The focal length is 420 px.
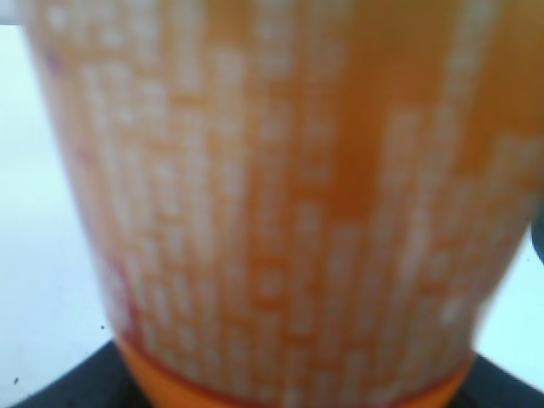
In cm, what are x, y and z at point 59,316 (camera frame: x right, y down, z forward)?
(-8.6, 5.1, 17.2)

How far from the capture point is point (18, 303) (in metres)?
0.18

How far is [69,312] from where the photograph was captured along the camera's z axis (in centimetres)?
17.3

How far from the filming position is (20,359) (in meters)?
0.16

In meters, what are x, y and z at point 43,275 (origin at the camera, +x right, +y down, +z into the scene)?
(-0.102, 0.038, 0.188)

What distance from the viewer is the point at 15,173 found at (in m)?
0.25

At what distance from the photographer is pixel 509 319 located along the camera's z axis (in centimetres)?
18.1

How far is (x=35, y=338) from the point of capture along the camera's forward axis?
0.537 ft

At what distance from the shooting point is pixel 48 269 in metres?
0.19

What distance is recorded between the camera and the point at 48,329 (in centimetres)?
16.7

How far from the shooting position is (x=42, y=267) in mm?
192

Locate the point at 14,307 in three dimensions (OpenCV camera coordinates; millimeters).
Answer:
(-107, 49, 176)
